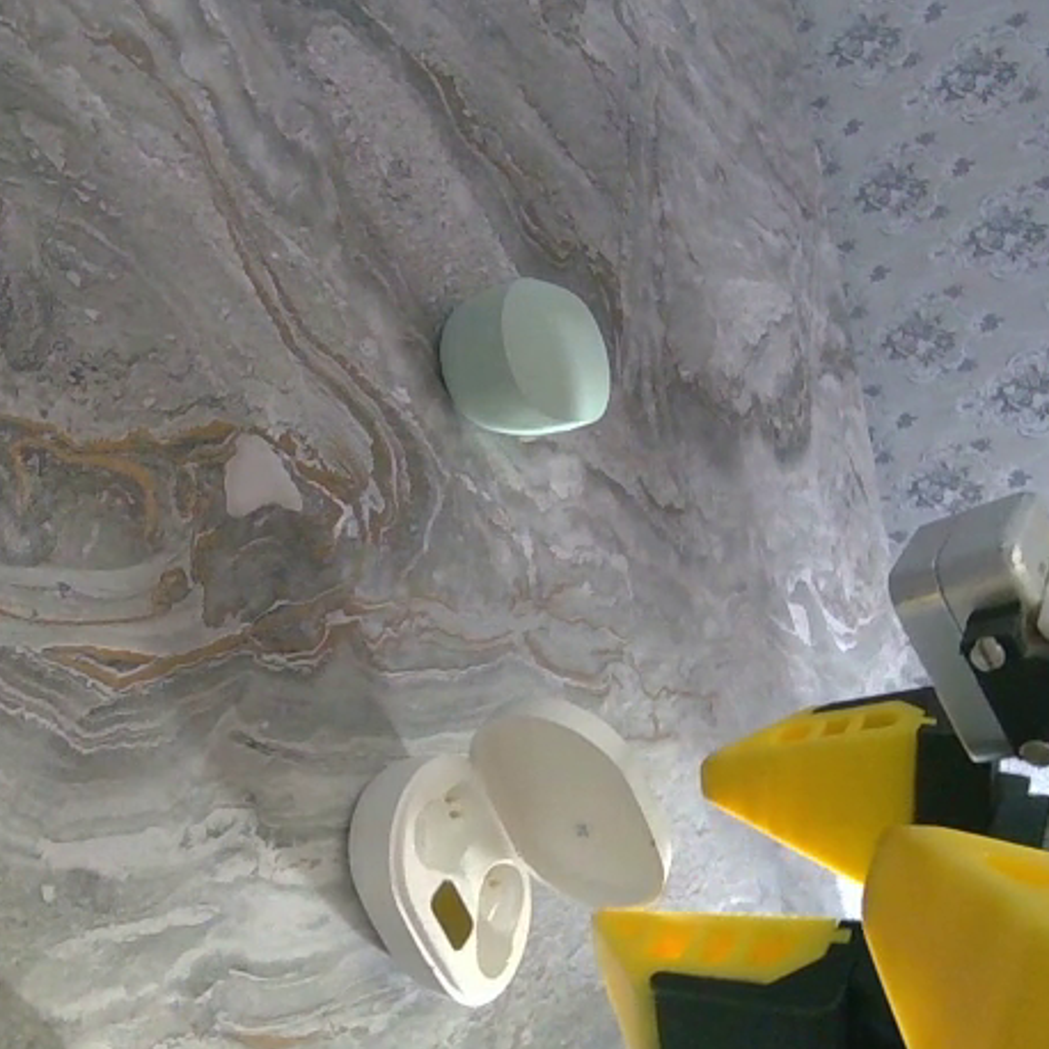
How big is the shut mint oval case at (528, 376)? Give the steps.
Real size: about 4.3 cm
Edges: (502, 285), (545, 435)
Size in the image = sqrt((545 - 502)^2 + (435 - 285)^2) = 156 px
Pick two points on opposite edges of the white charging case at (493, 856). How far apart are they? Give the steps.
Real size: about 6.6 cm
Edges: (372, 917), (640, 783)
Size in the image = sqrt((640 - 372)^2 + (917 - 783)^2) = 300 px
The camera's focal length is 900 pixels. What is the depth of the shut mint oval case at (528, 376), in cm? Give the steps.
Distance from the camera = focal length * real size / size in the image = 900 * 4.3 / 156 = 24.8 cm
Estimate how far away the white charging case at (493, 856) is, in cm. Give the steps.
Distance from the camera = focal length * real size / size in the image = 900 * 6.6 / 300 = 19.8 cm
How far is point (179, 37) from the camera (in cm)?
19.2
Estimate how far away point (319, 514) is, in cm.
20.6
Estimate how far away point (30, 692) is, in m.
0.149
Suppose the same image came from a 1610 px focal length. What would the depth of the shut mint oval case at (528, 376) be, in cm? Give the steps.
Distance from the camera = focal length * real size / size in the image = 1610 * 4.3 / 156 = 44.4 cm
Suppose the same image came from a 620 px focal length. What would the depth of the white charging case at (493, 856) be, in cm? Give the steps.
Distance from the camera = focal length * real size / size in the image = 620 * 6.6 / 300 = 13.6 cm
